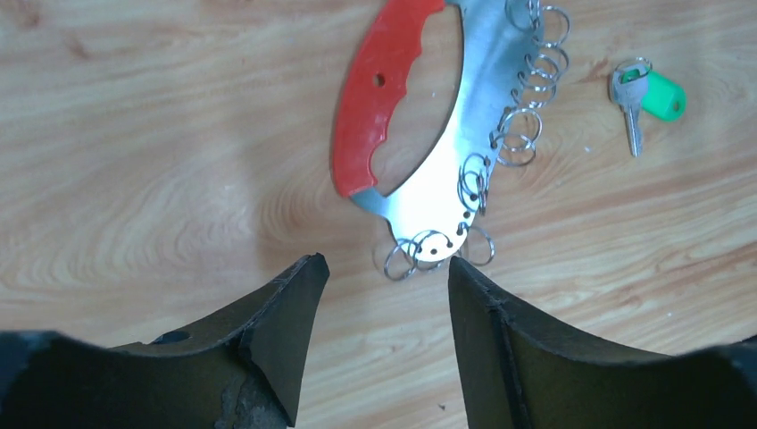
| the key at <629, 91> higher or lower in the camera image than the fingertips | Higher. |
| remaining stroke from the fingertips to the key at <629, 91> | 11.7 cm. |
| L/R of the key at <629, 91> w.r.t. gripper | Right. |
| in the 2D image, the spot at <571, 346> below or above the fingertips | Below. |
